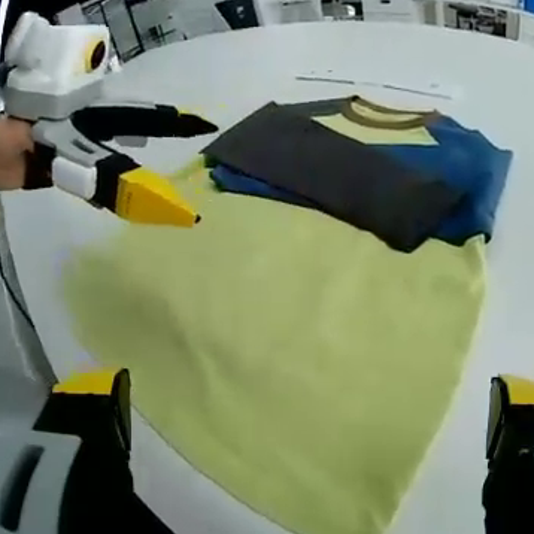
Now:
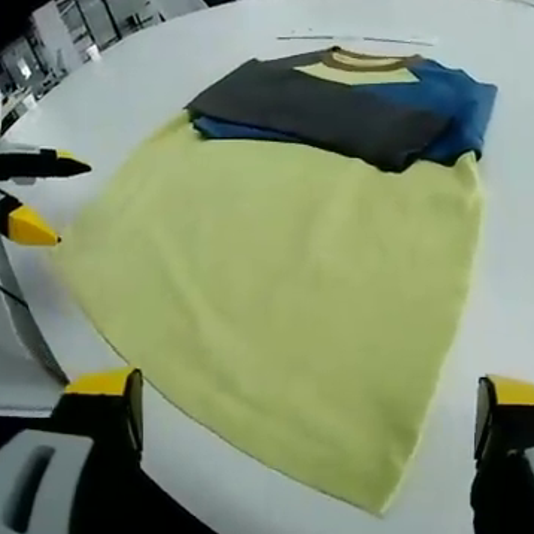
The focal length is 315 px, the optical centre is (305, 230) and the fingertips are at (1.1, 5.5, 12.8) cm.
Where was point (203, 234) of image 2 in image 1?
[214, 297]
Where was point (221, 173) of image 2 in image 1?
[234, 233]
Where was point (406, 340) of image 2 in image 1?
[398, 420]
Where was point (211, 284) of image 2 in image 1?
[218, 347]
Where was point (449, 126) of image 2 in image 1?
[462, 201]
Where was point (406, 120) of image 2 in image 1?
[420, 190]
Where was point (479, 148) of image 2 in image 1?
[489, 229]
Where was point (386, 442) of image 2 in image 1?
[370, 504]
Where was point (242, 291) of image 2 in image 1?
[248, 358]
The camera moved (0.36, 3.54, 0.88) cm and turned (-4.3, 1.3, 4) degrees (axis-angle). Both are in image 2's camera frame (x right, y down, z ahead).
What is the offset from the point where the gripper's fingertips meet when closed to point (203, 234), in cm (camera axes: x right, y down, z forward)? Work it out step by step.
In image 1: (214, 297)
Lens distortion: too large to triangulate
Depth by eye ~ 22.0 cm
Right of the camera ~ -7.4 cm
Down from the camera ~ 0.3 cm
From the fingertips = (right, down, depth) - fingertips = (-7.4, 0.3, 22.0) - (1.1, 5.5, 12.8) = (-8.5, -5.2, 9.2) cm
Is that point where the fingertips would close? no
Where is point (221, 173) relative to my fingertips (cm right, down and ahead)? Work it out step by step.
In image 1: (234, 233)
Lens distortion: small
Without the rotation = (234, 233) rotated by (4.3, -1.3, -4) degrees = (226, 215)
Parallax in y = 215 - 173 = 42 px
Pixels from centre = 215 - 230 = -15 px
Depth = (focal length * move down - pixels from centre * move ahead) / parallax = (315 * 3.54 - (-15) * 0.88) / 42 = (1115.1 - (-13.2)) / 42 = 1128.3 / 42 = 26.9 cm
Right of the camera ~ -7.4 cm
Down from the camera ~ -5.0 cm
From the fingertips = (right, down, depth) - fingertips = (-7.4, -5.0, 26.9) - (1.1, 5.5, 12.8) = (-8.5, -10.5, 14.1) cm
Is that point where the fingertips would close? no
